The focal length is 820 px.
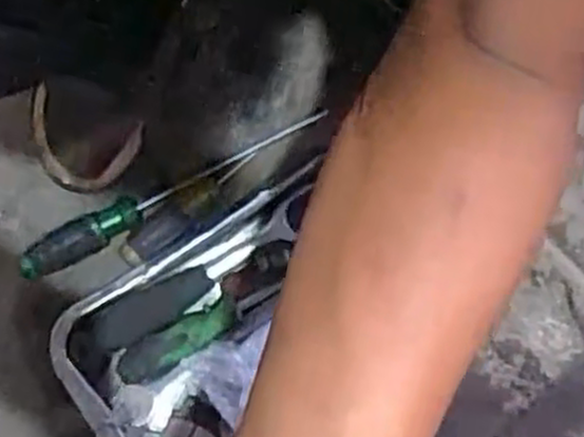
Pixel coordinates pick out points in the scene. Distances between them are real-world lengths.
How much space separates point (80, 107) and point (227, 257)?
0.566 feet

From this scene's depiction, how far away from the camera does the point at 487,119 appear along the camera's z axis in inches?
11.83

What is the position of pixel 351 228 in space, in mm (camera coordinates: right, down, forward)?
(22, 4, 304)

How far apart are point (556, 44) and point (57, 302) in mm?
529

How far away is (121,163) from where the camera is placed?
0.696 m

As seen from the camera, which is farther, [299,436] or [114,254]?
[114,254]

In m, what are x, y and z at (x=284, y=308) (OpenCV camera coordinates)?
(-0.003, 0.034, 0.303)

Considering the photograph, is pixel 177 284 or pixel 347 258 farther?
pixel 177 284

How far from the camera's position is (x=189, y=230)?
2.247 feet

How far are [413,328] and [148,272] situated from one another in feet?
1.381

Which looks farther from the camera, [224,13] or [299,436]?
[224,13]

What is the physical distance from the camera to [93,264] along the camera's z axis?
69.4 centimetres

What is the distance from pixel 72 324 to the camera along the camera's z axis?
0.661 metres

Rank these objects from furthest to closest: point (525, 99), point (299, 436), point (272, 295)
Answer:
1. point (272, 295)
2. point (525, 99)
3. point (299, 436)

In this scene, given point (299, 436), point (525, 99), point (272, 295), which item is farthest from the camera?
point (272, 295)

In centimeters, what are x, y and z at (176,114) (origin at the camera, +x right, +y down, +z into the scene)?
(-10.0, -9.1, 71.5)

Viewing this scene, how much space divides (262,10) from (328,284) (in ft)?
1.566

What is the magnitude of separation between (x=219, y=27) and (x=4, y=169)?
0.226m

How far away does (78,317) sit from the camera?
0.662m

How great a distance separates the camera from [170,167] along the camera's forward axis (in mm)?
712

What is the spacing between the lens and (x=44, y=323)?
70.8 centimetres

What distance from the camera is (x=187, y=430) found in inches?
25.96

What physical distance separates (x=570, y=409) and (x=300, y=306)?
464mm
